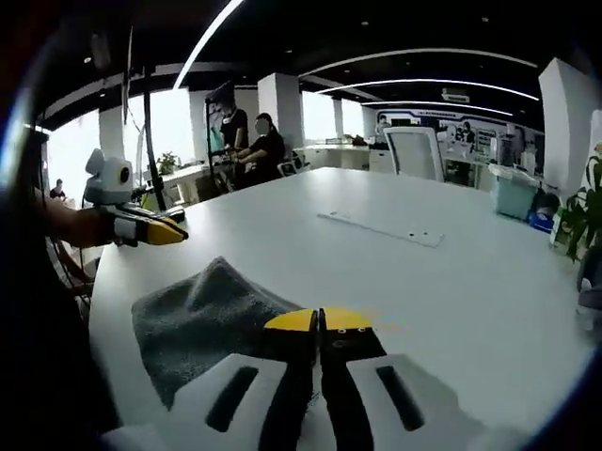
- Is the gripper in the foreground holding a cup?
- No, it holds no cup.
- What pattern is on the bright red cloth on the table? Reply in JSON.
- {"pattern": null, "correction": "The cloth on the table is dark grey, not bright red, and looks plain."}
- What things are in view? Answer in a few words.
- Table, cloth, grippers, chair, people, plants, bin
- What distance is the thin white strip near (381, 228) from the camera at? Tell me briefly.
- I'd say 399 mm.
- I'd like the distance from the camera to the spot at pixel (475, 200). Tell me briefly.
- Roughly 527 mm.
